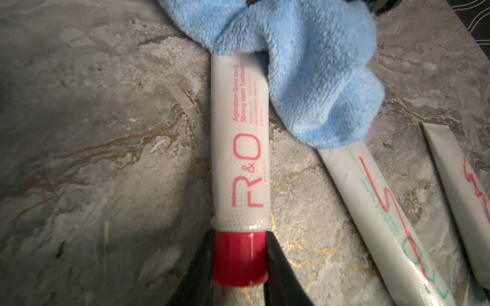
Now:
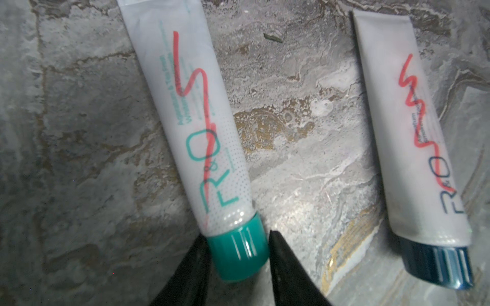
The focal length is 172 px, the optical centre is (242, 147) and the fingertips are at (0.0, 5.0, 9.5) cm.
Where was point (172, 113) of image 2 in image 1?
[386, 227]
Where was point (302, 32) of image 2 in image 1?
[400, 139]
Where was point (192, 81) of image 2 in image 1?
[387, 199]
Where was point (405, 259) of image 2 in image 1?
out of view
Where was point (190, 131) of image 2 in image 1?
[401, 240]
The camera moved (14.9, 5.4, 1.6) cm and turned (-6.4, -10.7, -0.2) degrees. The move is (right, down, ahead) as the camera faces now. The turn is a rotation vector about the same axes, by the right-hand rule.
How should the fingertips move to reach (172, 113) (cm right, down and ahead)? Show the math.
Match in image 1: (386, 227)
Lens distortion: small
Corrected for the turn = (386, 227) rotated by (6.4, 10.7, 0.2) degrees = (441, 219)
Parallax in x = 441 - 172 = 269 px
Pixels from centre = 441 - 242 = 199 px
Depth = (focal length * move right - pixels from centre * move ahead) / parallax = (172 * 14.9 - 199 * 1.6) / 269 = (2562.8 - 318.4) / 269 = 2244.4 / 269 = 8.3 cm
Right of the camera = (x - centre x) * depth / focal length = (172 - 242) * 8.3 / 172 = -3.4 cm
Down from the camera = (y - centre y) * depth / focal length = (113 - 147) * 8.3 / 172 = -1.6 cm
Offset = (right, down, depth) - fingertips = (-3.4, -1.6, 8.3) - (0.0, 5.0, 9.5) = (-3.4, -6.6, -1.2) cm
Is that point where the fingertips would close? no
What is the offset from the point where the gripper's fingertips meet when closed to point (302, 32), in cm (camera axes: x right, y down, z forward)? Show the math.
Match in image 1: (400, 139)
Lens distortion: small
Corrected for the turn = (400, 139) rotated by (6.4, 10.7, 0.2) degrees = (476, 116)
Parallax in x = 476 - 302 = 174 px
Pixels from centre = 476 - 242 = 234 px
Depth = (focal length * move right - pixels from centre * move ahead) / parallax = (172 * 14.9 - 234 * 1.6) / 174 = (2562.8 - 374.4) / 174 = 2188.4 / 174 = 12.6 cm
Right of the camera: about 4.4 cm
Down from the camera: about -8.0 cm
Offset = (right, down, depth) - fingertips = (4.4, -8.0, 12.6) - (0.0, 5.0, 9.5) = (4.4, -13.0, 3.1) cm
Is that point where the fingertips would close? no
